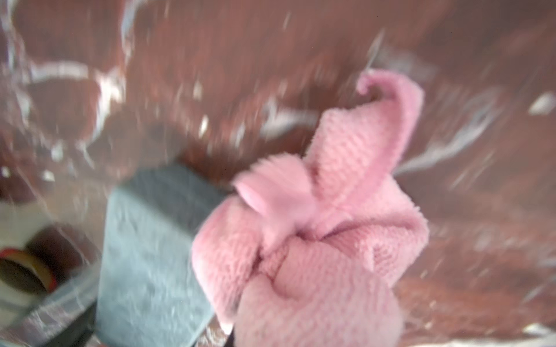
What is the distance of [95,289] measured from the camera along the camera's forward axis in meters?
0.196

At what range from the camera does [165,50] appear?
8.7 centimetres

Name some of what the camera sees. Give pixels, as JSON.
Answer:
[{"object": "bunched pink cloth", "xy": [316, 256]}]

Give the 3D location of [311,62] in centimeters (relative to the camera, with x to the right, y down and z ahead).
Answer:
(1.4, -3.9, 7.5)

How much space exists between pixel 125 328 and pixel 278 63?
17.6 centimetres

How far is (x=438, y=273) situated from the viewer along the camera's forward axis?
9.4 centimetres

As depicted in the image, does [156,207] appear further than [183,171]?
No

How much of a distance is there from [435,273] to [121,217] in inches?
5.87

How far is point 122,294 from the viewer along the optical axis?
4.48 inches

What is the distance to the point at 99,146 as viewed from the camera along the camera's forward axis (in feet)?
0.394

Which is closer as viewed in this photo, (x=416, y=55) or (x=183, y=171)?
(x=416, y=55)

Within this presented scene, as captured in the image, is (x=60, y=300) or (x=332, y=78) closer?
(x=332, y=78)

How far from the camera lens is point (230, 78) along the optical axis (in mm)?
85

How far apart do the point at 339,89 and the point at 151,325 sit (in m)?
0.158

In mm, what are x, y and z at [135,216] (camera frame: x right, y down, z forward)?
(-60, 19, 85)

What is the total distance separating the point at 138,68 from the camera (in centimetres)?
9.4

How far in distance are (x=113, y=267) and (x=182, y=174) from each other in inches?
2.39

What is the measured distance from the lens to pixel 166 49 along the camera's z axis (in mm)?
87
